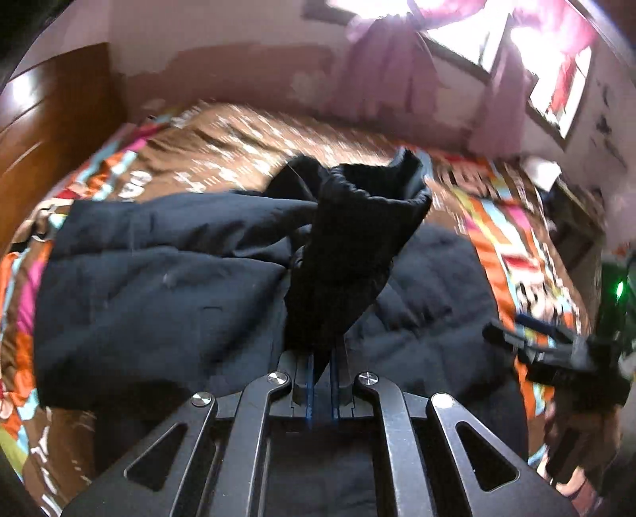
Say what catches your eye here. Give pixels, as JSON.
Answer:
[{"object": "wooden headboard", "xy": [51, 120]}, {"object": "bright window", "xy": [457, 27]}]

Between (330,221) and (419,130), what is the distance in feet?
3.639

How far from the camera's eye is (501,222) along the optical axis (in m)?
0.701

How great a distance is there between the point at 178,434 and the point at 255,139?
684mm

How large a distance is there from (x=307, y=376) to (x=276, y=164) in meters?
0.550

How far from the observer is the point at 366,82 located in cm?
71.3

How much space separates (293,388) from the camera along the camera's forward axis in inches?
2.77

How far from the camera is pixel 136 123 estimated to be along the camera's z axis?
29.67 inches

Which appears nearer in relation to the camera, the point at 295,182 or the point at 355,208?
the point at 355,208

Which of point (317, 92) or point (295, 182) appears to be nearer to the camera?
point (295, 182)

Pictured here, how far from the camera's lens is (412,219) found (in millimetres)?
66

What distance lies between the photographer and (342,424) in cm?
6.2

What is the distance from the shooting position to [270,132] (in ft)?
2.085

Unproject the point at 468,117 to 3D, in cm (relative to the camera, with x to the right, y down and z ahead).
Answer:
(71.1, -72.0, 83.8)

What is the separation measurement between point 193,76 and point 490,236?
1.259 m

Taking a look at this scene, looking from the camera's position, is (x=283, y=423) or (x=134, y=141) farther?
(x=134, y=141)

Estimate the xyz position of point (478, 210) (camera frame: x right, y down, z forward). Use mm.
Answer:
(566, -206, 715)

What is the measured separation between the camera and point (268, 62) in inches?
27.18
